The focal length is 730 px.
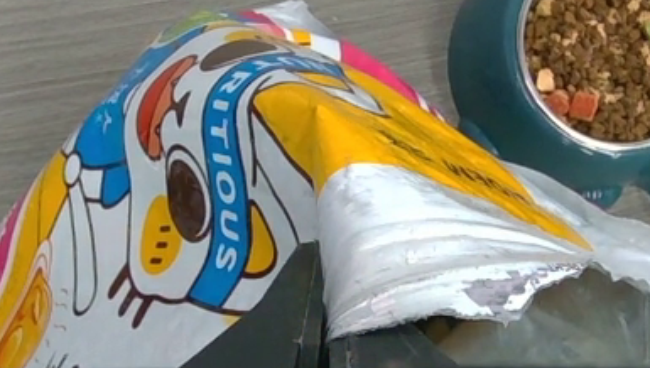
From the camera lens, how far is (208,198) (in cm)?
16.8

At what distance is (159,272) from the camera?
17.5cm

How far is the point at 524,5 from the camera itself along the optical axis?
399 mm

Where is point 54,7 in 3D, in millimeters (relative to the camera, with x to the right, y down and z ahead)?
(-159, -104, 430)

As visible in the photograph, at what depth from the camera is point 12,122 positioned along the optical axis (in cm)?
41.3

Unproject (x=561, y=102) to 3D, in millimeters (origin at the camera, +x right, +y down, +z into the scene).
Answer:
(131, -45, 401)

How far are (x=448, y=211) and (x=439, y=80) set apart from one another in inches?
13.71

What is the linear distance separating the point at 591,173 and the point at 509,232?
321mm

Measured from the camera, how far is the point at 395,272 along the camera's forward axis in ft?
0.354

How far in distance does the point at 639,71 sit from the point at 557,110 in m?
0.056

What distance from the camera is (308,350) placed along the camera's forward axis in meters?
0.091

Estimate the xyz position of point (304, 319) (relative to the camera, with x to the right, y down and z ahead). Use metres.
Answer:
(-0.003, 0.019, 0.102)

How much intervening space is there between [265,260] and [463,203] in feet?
0.146

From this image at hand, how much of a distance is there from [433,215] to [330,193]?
0.019 metres

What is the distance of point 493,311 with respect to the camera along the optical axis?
0.350 ft

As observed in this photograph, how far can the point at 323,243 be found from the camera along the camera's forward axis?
0.402 feet

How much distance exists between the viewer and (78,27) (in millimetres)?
429
